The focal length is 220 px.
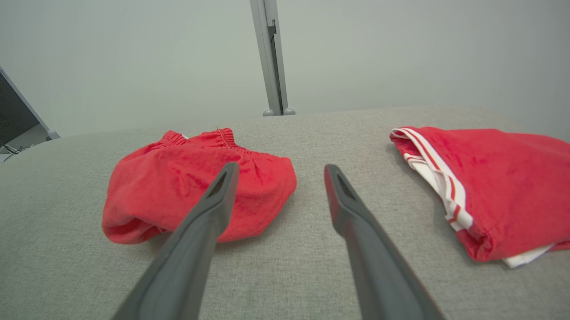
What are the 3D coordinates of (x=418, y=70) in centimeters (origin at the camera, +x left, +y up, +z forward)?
(-39.1, 25.2, 61.4)

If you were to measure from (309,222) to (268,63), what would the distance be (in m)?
0.57

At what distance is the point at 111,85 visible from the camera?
2.479 feet

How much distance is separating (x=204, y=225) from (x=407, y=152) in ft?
0.84

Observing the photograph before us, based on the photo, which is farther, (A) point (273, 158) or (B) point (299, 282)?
(A) point (273, 158)

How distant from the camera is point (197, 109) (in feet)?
2.53

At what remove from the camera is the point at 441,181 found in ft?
0.71

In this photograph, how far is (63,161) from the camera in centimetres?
40.3

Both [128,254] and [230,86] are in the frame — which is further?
[230,86]

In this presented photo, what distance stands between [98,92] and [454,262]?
1.07 meters

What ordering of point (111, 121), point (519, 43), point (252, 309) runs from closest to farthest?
point (252, 309)
point (519, 43)
point (111, 121)

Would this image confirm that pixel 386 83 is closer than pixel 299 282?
No

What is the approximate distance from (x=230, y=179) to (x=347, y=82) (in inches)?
25.79

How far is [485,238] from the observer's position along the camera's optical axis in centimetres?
15.9

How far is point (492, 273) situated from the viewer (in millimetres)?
164

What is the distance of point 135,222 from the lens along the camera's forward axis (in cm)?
17.4

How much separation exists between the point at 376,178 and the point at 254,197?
0.15 metres

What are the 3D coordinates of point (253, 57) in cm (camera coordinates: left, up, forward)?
(8.8, 30.2, 65.2)

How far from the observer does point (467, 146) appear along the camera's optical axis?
9.80 inches

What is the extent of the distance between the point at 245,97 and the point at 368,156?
0.54 m

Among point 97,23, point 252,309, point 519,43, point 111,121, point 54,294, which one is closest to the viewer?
point 252,309

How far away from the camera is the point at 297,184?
0.855 feet

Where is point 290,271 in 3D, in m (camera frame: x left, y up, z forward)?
(-0.007, -0.097, 0.184)
